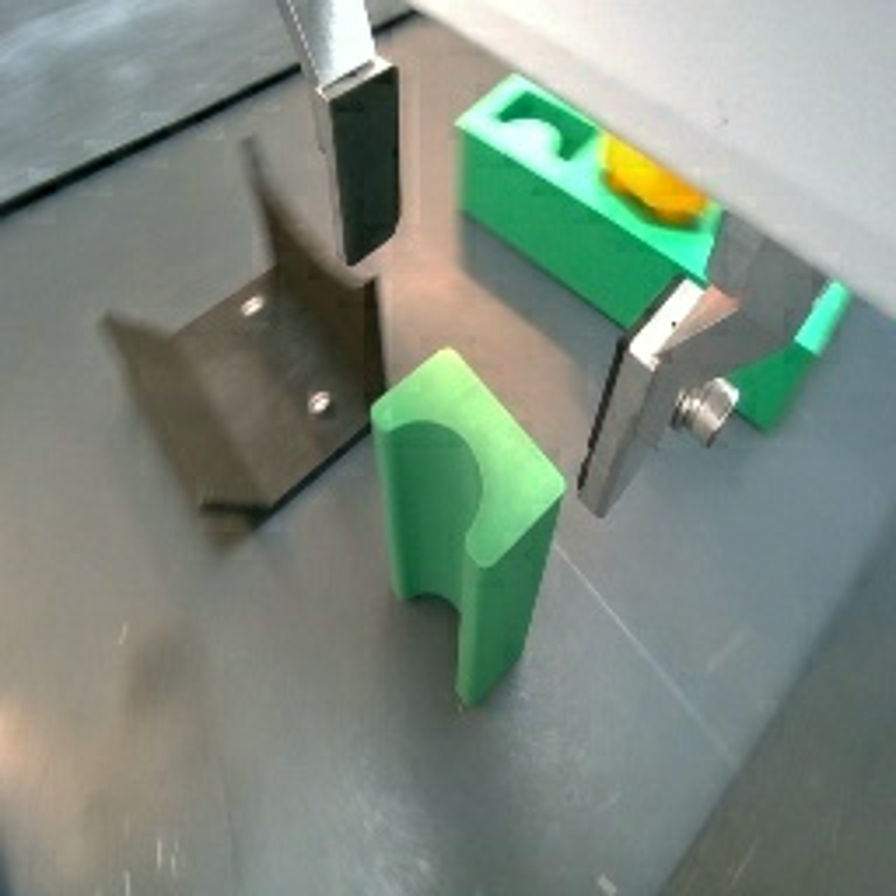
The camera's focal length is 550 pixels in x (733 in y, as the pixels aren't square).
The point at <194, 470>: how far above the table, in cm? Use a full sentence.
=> Measured up from the table, the point at <194, 470> is at 3.5 cm.
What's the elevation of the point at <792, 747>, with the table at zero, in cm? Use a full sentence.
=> Relative to the table, the height of the point at <792, 747> is 1.7 cm.
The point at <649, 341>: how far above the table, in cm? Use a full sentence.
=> Measured up from the table, the point at <649, 341> is at 16.8 cm.
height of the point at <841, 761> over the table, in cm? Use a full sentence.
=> The point at <841, 761> is 2.9 cm above the table.
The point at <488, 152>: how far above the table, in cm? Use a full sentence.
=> Relative to the table, the height of the point at <488, 152> is 4.4 cm.
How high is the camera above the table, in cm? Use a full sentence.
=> The camera is 24.2 cm above the table.
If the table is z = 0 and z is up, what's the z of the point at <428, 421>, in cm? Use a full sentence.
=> The point at <428, 421> is 9.9 cm above the table.
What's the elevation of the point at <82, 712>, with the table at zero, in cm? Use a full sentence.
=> Relative to the table, the height of the point at <82, 712> is 0.0 cm.
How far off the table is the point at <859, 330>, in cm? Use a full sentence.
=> Relative to the table, the height of the point at <859, 330> is 0.0 cm.
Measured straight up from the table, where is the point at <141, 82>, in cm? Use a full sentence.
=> The point at <141, 82> is 2.6 cm above the table.
